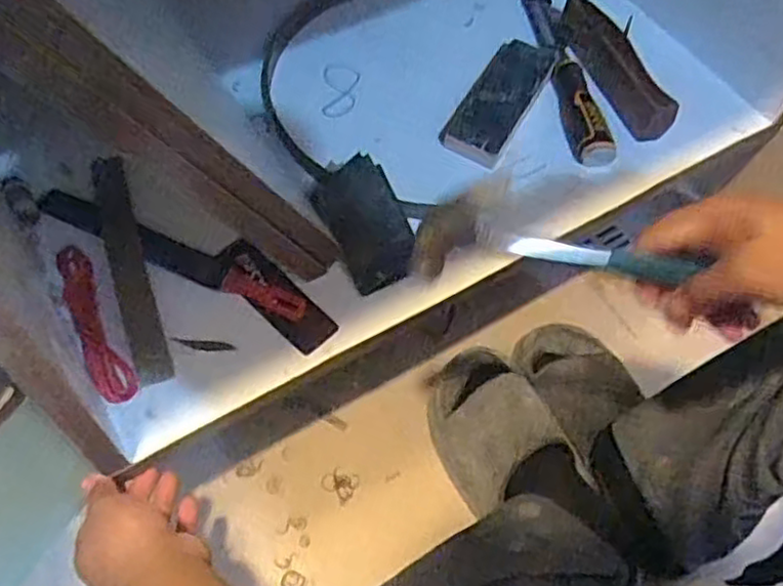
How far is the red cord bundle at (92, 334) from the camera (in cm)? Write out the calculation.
Edge pixels: (61, 249), (125, 402)
Actual span ≈ 14.2 cm
Apparent span = √((125 − 61)² + (402 − 249)²) = 166 px
Focal length ≈ 720 px
Distance = focal length × actual span / apparent span = 720 × 14.2 / 166 = 61.6 cm
